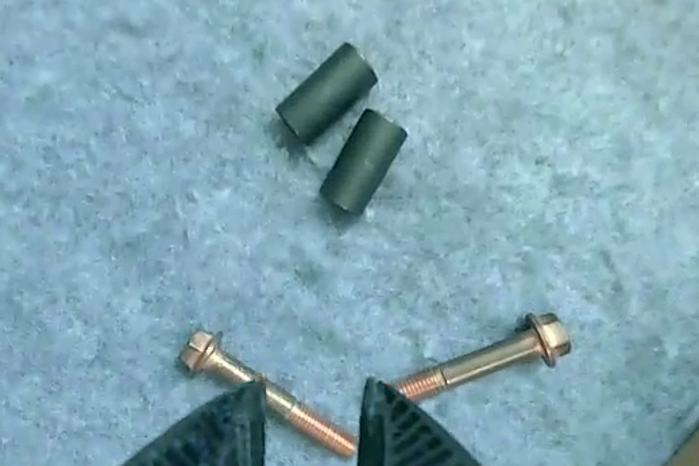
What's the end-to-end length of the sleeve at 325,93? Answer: 1.3 in
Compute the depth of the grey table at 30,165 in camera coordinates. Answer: 9.2 in
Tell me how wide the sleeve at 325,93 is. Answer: 0.7 in
